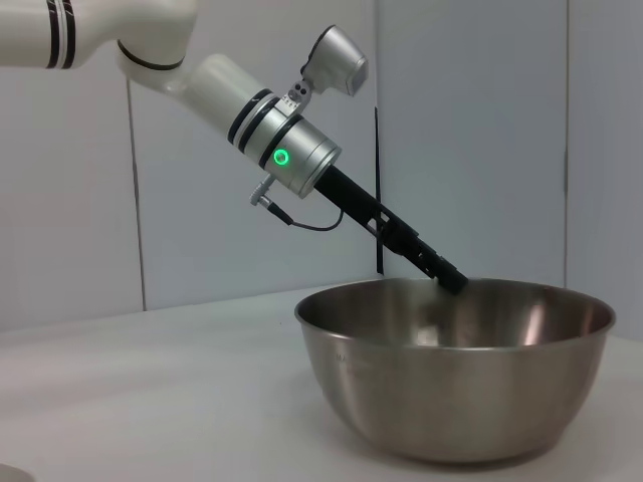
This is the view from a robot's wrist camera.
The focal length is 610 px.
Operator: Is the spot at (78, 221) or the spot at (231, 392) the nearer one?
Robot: the spot at (231, 392)
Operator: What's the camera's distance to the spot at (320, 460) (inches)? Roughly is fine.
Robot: 16 in
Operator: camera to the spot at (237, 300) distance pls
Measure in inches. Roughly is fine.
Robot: 35 in
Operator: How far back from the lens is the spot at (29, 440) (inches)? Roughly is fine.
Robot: 18 in
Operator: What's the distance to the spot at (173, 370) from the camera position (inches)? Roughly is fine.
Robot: 23 in
